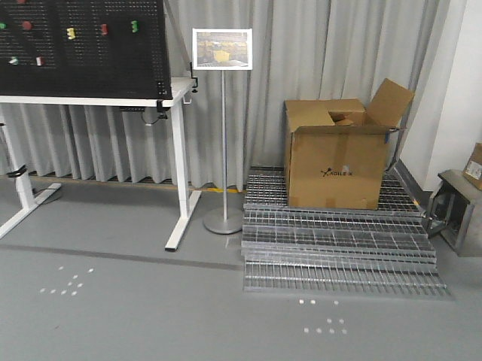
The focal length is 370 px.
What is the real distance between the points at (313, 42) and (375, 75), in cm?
43.8
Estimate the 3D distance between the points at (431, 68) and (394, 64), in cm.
29.4
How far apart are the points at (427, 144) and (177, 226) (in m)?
1.700
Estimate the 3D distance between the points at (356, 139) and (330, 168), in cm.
19.8
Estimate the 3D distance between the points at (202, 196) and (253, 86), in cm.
83.2
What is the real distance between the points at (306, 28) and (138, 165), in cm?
150.7
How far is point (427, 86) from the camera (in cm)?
242.2
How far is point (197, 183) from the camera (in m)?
2.677
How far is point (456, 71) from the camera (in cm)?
210.6
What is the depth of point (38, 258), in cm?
207.6
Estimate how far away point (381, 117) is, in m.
2.066
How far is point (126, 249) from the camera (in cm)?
214.1
